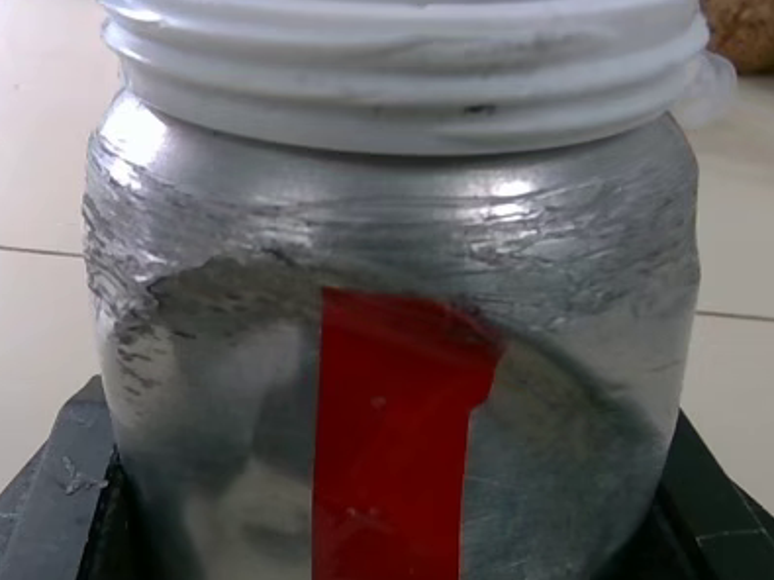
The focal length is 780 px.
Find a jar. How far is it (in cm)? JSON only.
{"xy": [394, 434], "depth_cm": 5.6}
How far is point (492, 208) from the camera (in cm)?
5.4
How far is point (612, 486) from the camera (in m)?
0.060
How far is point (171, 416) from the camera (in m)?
0.061
